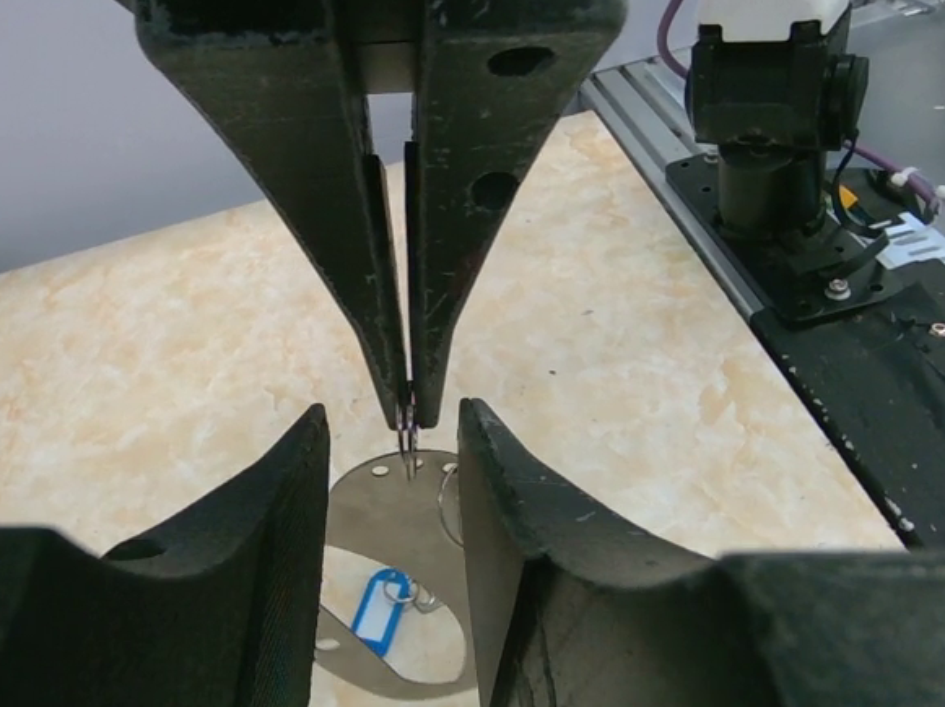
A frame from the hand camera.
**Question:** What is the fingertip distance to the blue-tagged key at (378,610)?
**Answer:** ~23.1 centimetres

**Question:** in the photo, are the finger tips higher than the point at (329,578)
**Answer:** yes

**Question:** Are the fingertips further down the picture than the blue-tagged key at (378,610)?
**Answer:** no

